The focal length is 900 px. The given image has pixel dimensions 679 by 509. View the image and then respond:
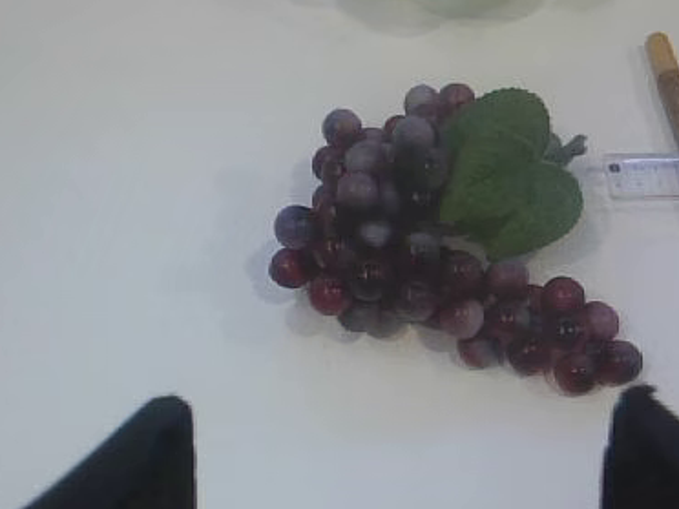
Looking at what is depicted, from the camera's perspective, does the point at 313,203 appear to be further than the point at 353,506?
Yes

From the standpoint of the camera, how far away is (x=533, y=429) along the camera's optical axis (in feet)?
1.198

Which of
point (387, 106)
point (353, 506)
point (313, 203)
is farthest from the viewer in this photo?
point (387, 106)

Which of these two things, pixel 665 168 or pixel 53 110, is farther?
pixel 53 110

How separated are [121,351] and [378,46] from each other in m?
0.230

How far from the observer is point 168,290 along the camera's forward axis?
42.0cm

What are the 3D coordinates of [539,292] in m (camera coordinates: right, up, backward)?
(0.085, -0.016, -0.381)

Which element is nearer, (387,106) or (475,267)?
(475,267)

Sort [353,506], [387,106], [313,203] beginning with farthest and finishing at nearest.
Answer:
[387,106] → [313,203] → [353,506]

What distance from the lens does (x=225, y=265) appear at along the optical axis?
0.426 metres

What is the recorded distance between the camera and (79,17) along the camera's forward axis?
1.786ft

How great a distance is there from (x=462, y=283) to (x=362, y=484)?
0.089 meters

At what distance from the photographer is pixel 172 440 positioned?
0.110 m

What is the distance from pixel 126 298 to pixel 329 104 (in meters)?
0.153

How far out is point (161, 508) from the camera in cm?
10.7

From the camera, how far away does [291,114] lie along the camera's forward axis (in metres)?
0.484

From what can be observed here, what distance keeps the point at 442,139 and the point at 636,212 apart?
0.362 feet

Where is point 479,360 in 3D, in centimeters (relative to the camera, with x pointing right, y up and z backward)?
(5.9, -4.4, -37.5)

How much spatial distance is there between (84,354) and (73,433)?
0.037 metres

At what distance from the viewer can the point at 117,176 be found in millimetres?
465

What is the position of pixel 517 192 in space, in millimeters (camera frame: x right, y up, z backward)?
(76, 27, -380)

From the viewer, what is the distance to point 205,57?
0.516 m
